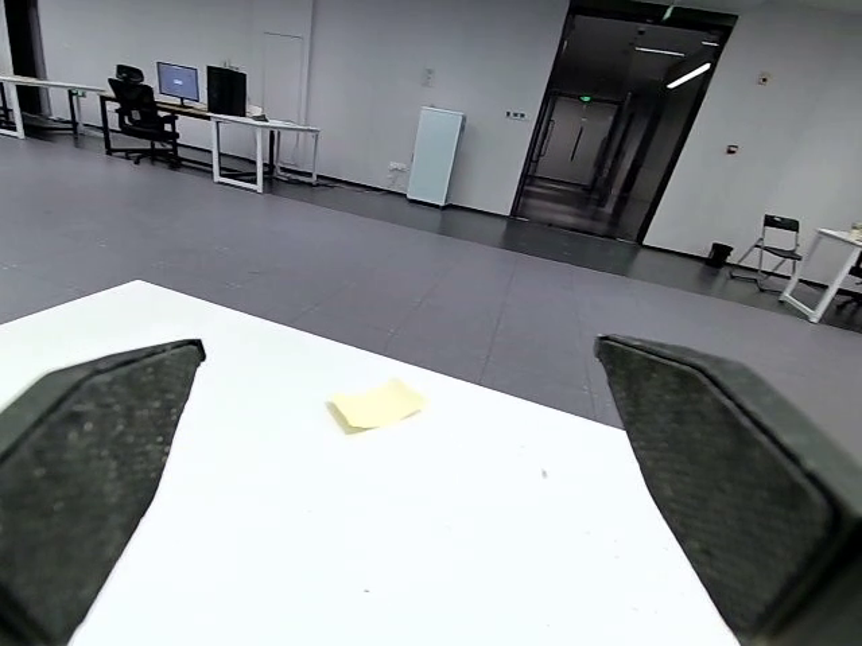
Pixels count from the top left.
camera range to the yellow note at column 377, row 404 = 40.9cm.
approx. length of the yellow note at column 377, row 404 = 9.3cm.
